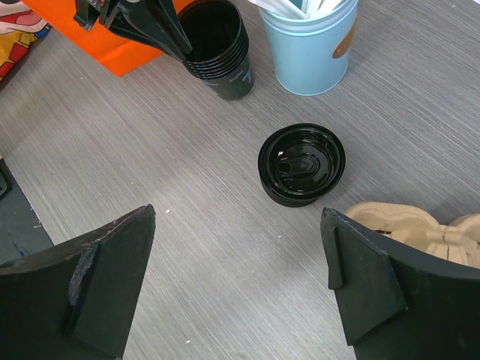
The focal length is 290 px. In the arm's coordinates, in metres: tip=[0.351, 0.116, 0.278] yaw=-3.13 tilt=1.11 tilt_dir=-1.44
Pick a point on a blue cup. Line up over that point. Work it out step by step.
Blue cup: at (309, 48)
Spot straight below the gripper: (282, 235)
Offset right in the picture ≈ 0.044 m
Offset up in the picture ≈ 0.197 m
Picture right, in the arm's axes = (cos(yaw), sin(yaw)) = (cos(-3.13), sin(-3.13)) = (-1.000, -0.012)
Picture up, in the arm's axes = (-sin(yaw), cos(yaw)) = (0.012, -1.000)
Move = offset right × picture right + offset up × picture up = 0.044 × (-1.000, -0.012) + 0.197 × (0.012, -1.000) = (-0.042, -0.198) m
Target = tip + move = (0.351, 0.116) + (-0.042, -0.198) = (0.309, -0.082) m
Distance to move = √((-0.042)² + (-0.198)²) = 0.202 m
Lined up to begin with (within 0.02 m)? 0.202 ≥ 0.02, so no
